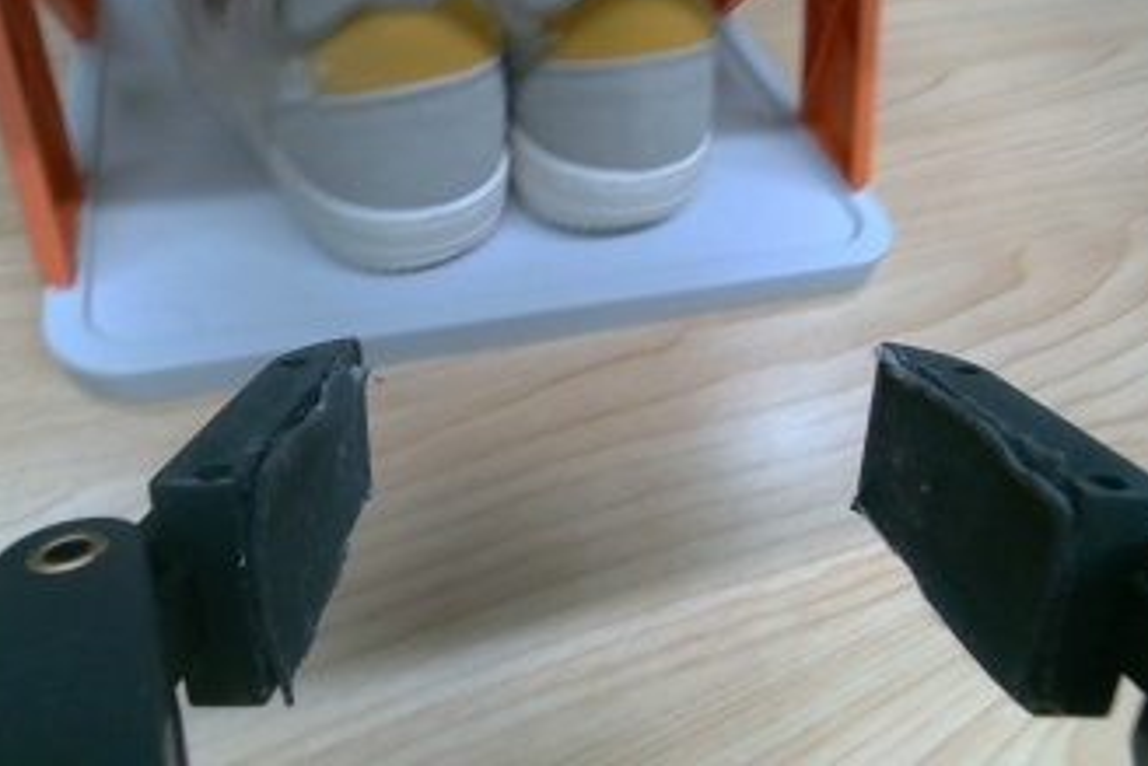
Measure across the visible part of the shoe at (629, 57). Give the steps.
Actual size ~ 5.3 cm
Opposite edges: (512, 86), (716, 36)
Size in the image = sqrt((716 - 512)**2 + (86 - 36)**2) = 210 px
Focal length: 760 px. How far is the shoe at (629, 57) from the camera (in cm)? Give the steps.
Depth = focal length * actual size / size in the image = 760 * 5.3 / 210 = 19.2 cm
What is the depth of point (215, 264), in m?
0.20
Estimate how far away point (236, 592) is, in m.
0.07
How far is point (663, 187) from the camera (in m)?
0.21
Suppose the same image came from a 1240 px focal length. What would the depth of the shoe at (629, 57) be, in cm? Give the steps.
Depth = focal length * actual size / size in the image = 1240 * 5.3 / 210 = 31.3 cm
